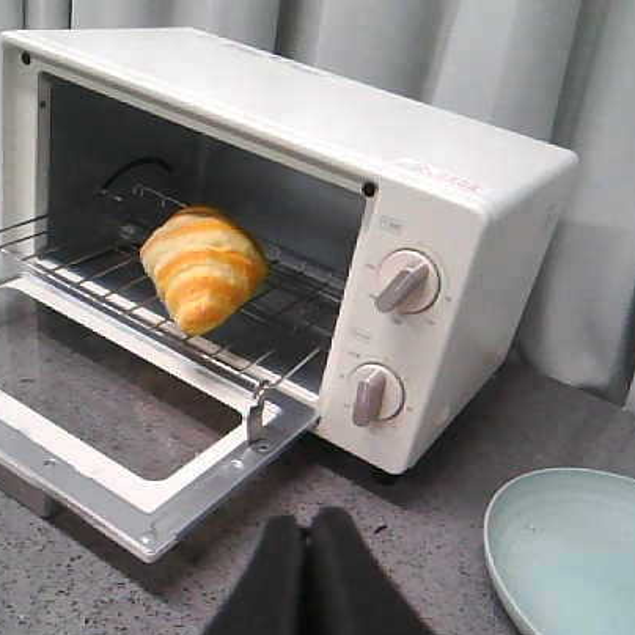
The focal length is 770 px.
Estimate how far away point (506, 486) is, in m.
0.493
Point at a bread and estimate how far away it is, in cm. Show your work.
Position in the image: (206, 267)
Edges: (162, 299), (242, 230)
Size in pixels = √((242 - 162)² + (299 - 230)²) = 106 px
Real size ≈ 7.2 cm
Depth = focal length · real size / size in pixels = 770 · 7.2 / 106 = 52.3 cm
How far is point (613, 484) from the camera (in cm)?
52.8
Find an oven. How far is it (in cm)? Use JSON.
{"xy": [403, 216], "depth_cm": 41.4}
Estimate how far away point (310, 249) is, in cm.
70.5
